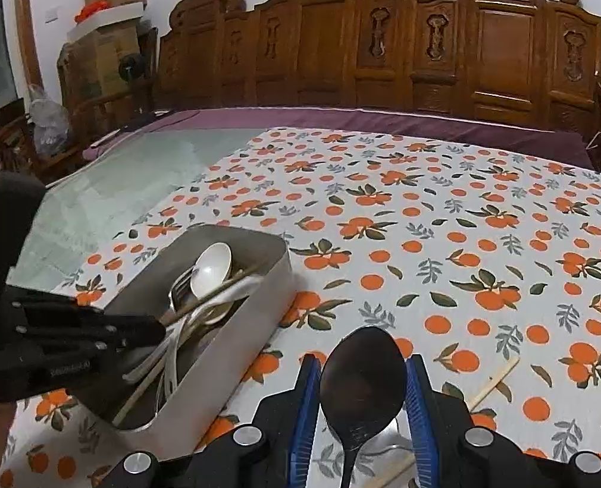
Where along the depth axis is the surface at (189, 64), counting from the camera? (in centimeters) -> About 172.1 centimeters.
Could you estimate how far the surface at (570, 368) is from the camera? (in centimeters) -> Somewhere near 21.4 centimeters.
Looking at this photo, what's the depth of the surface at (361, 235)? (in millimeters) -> Roughly 403 millimeters from the viewpoint.
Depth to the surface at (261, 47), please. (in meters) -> Estimated at 1.475 meters.
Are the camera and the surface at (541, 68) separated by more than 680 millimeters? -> yes
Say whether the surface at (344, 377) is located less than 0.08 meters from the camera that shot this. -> no
